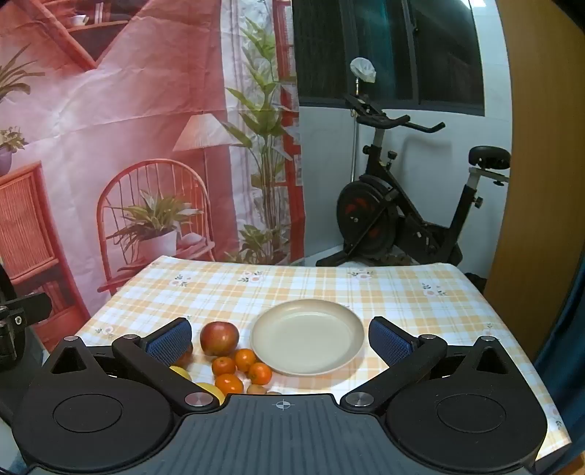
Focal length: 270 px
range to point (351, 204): 1.6 metres
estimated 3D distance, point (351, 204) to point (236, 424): 1.6 metres
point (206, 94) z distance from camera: 0.8 metres
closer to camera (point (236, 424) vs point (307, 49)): point (236, 424)
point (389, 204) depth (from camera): 1.4 metres
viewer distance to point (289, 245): 1.3 metres
